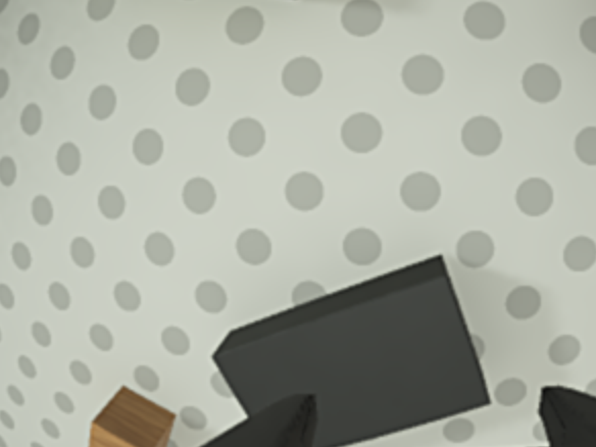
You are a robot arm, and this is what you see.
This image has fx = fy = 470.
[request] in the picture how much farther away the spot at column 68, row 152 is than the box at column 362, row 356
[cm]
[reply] 4.0 centimetres
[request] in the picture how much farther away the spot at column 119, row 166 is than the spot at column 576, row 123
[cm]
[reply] 5.0 centimetres
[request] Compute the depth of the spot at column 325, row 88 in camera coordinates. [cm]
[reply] 19.2 centimetres
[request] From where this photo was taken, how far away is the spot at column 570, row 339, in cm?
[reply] 19.2 centimetres
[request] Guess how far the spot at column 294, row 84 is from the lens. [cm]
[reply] 19.5 centimetres
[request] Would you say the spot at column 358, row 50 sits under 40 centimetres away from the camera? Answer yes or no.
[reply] yes
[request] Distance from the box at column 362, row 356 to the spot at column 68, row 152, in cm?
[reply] 17.9 centimetres
